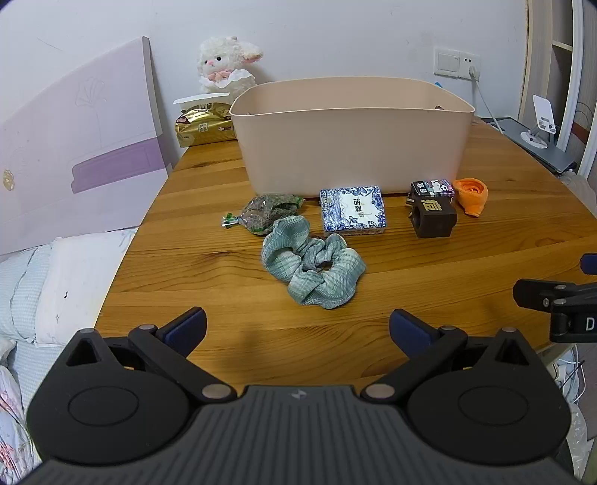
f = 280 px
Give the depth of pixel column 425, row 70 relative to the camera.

62.9 cm

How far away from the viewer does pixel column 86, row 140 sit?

59.5 cm

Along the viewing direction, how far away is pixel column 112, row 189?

68.8 cm

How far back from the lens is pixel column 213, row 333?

21.8 cm

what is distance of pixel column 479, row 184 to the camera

30.2 cm

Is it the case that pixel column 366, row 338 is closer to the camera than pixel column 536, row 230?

yes

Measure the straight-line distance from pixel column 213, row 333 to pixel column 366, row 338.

12.5 cm

